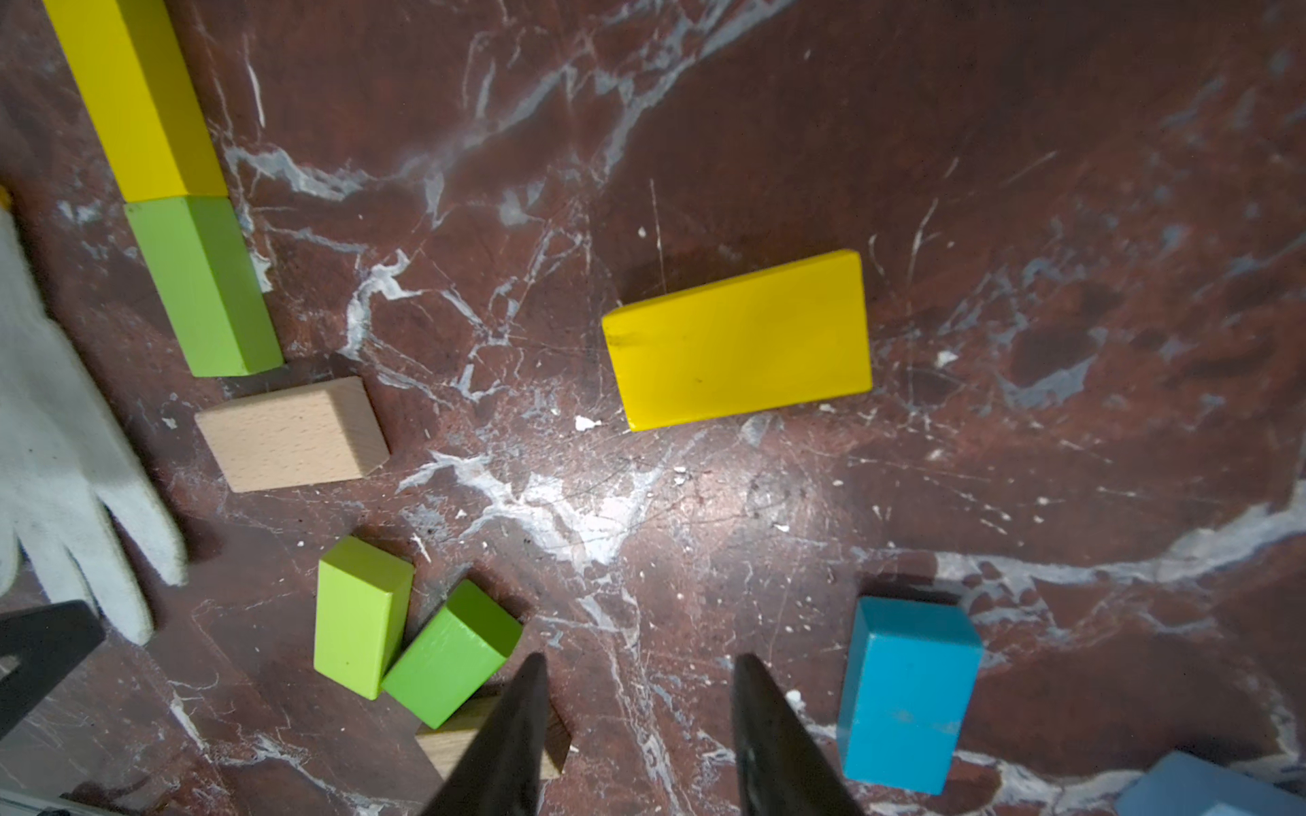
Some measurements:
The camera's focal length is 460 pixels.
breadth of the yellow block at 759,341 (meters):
0.030
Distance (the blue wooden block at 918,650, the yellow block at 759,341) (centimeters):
9.6
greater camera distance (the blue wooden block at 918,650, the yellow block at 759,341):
blue wooden block
